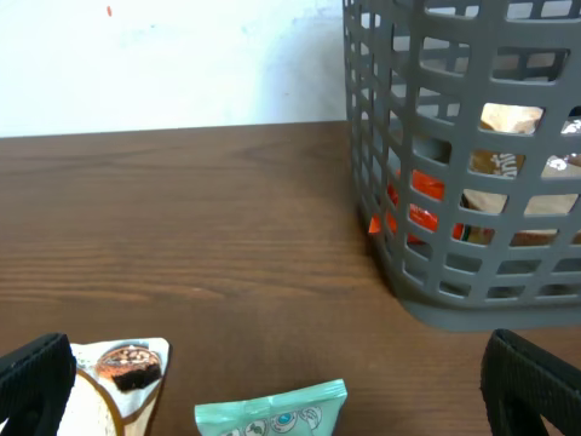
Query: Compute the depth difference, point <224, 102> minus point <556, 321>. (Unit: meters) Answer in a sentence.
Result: From the camera, point <224, 102> is more distant than point <556, 321> by 0.287 m.
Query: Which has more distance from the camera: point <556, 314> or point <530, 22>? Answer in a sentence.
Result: Between point <530, 22> and point <556, 314>, the object deeper in the scene is point <556, 314>.
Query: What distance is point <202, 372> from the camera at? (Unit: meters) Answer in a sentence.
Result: Point <202, 372> appears at a camera distance of 0.259 m.
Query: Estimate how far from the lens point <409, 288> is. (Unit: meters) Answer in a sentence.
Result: From the lens, point <409, 288> is about 0.284 m away.
